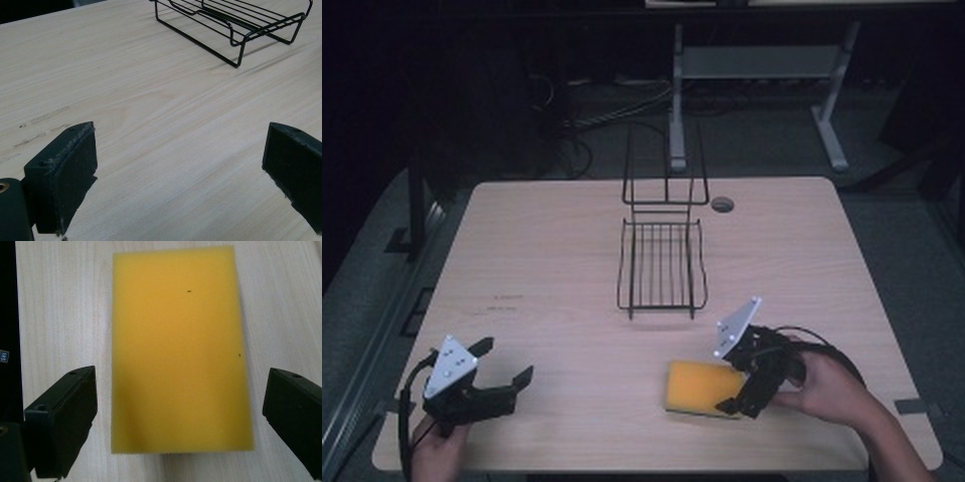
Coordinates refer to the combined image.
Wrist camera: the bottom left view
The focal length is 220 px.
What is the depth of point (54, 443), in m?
0.063
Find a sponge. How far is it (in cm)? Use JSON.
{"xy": [180, 349], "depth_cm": 11.4}
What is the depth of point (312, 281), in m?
0.152
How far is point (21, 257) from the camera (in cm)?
17.1
